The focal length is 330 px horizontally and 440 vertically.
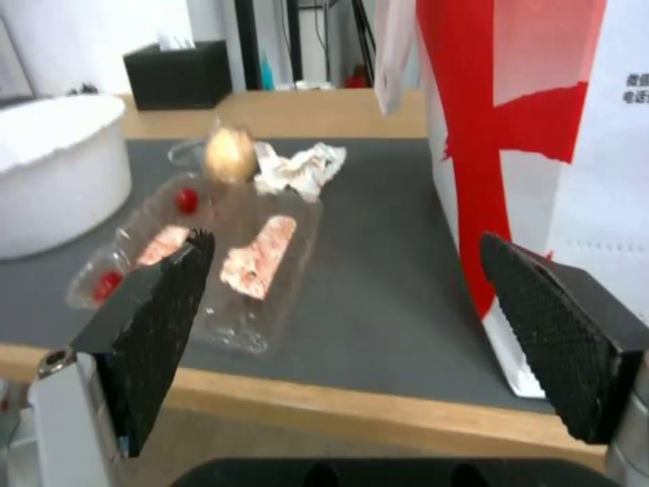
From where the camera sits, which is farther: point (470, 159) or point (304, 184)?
point (304, 184)

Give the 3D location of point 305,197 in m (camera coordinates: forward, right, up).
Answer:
(0.452, -0.027, 0.044)

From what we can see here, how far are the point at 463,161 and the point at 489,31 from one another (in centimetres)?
7.0

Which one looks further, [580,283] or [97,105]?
[97,105]

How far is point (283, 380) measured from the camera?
26.3 centimetres

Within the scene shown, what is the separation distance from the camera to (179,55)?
2.449 feet

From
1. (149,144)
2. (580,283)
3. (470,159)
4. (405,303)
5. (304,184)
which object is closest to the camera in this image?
(580,283)

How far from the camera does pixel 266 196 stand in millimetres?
459

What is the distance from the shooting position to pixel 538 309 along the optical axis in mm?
95

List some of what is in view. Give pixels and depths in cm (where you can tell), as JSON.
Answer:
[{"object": "black tissue box", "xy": [177, 74], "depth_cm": 76.3}, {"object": "white bowl", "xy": [57, 172], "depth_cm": 37.7}, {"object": "crumpled tissue", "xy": [297, 166], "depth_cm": 47.8}, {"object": "takeout bag", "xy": [540, 136], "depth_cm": 18.2}, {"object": "bagged bun", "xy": [230, 155], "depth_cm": 48.2}, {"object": "clear hinged tray", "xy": [215, 264]}]

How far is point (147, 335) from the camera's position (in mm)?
83

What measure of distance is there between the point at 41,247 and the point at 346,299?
1.237ft

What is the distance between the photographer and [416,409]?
0.238 m

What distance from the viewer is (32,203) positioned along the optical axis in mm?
371

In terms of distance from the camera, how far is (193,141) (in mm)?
631

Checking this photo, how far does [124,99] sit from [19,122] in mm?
415

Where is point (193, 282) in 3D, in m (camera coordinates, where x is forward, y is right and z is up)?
(0.108, -0.043, -0.010)

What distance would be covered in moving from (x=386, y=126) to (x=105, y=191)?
468 mm
